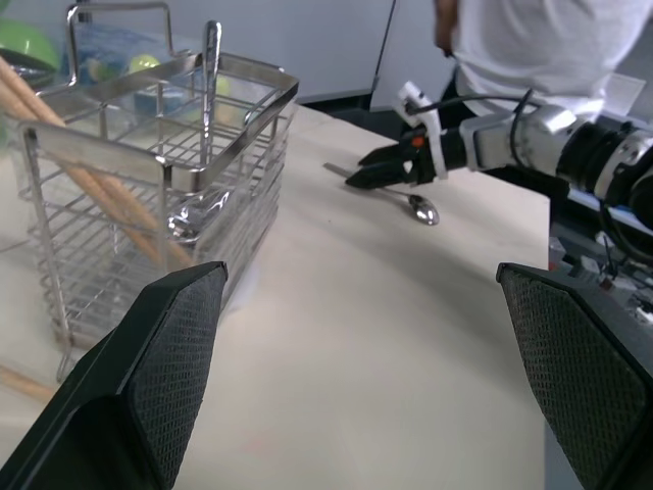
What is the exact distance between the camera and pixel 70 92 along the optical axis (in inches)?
7.17

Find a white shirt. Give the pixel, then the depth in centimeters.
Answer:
[531, 51], 84.8 centimeters

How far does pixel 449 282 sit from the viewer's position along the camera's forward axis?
1.237 feet

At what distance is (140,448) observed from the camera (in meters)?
0.060

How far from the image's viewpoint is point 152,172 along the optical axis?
0.147m

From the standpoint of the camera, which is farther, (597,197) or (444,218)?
(444,218)

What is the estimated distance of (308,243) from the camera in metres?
0.383

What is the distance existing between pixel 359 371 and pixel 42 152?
21.2 cm

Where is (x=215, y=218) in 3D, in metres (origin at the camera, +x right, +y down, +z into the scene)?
(-0.055, -0.014, 0.199)

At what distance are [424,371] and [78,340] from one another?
217 millimetres

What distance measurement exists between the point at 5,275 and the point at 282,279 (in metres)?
0.193

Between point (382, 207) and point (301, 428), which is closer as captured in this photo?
point (301, 428)

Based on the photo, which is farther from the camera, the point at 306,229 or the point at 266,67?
the point at 306,229

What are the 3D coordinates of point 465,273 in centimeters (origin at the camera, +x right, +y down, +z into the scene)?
(13.6, 2.6, 39.6)

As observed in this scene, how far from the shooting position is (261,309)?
11.72 inches

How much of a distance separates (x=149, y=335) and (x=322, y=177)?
45.9 cm

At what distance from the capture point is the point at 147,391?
0.061m

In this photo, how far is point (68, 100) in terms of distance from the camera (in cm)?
18.2
